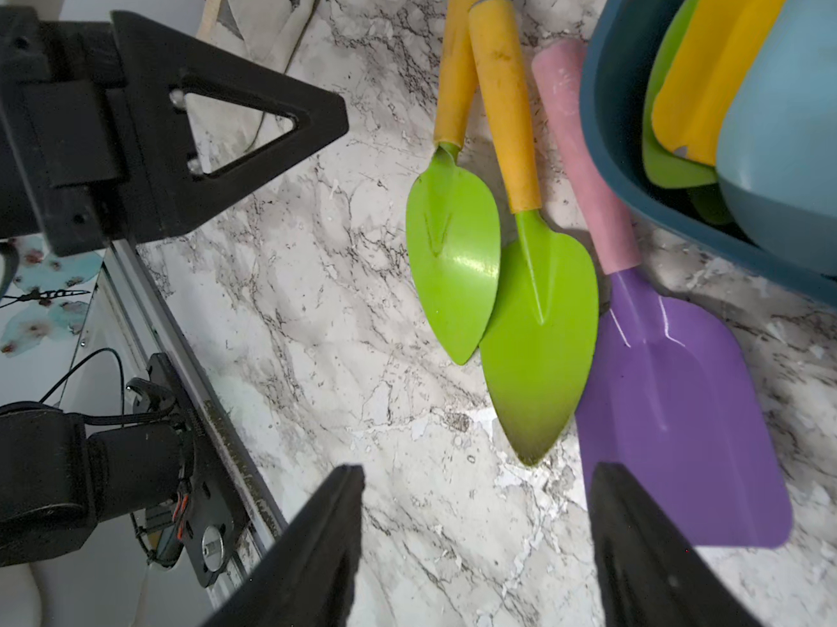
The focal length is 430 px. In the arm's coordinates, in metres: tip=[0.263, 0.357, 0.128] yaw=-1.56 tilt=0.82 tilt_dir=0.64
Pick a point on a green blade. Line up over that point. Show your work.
Green blade: pixel (537, 346)
Going straight down, the gripper lands at: (603, 414)
Offset right in the picture: about -0.033 m
Offset up in the picture: about 0.026 m
Picture right, in the arm's axes = (cos(yaw), sin(yaw)) = (cos(-1.56), sin(-1.56)) = (0.011, -1.000)
Picture up, in the arm's axes = (-sin(yaw), cos(yaw)) = (1.000, 0.011)
Move = offset right * picture right + offset up * picture up = -0.033 * (0.011, -1.000) + 0.026 * (1.000, 0.011) = (0.026, 0.033) m
Goal = tip + move = (0.263, 0.357) + (0.026, 0.033) = (0.289, 0.390) m
Length of the move = sqrt(0.026^2 + 0.033^2) = 0.042 m
Already lined up (within 0.02 m)? 0.042 >= 0.02, so no
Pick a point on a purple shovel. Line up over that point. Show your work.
Purple shovel: pixel (669, 410)
Going straight down, the gripper lands at: (603, 414)
Offset right in the picture: about 0.026 m
Offset up in the picture: about 0.004 m
Picture right, in the arm's axes = (cos(yaw), sin(yaw)) = (cos(-1.56), sin(-1.56)) = (0.011, -1.000)
Picture up, in the arm's axes = (-sin(yaw), cos(yaw)) = (1.000, 0.011)
Move = offset right * picture right + offset up * picture up = 0.026 * (0.011, -1.000) + 0.004 * (1.000, 0.011) = (0.004, -0.026) m
Goal = tip + move = (0.263, 0.357) + (0.004, -0.026) = (0.267, 0.331) m
Length of the move = sqrt(0.004^2 + (-0.026)^2) = 0.026 m
Already lined up (within 0.02 m)? 0.026 >= 0.02, so no
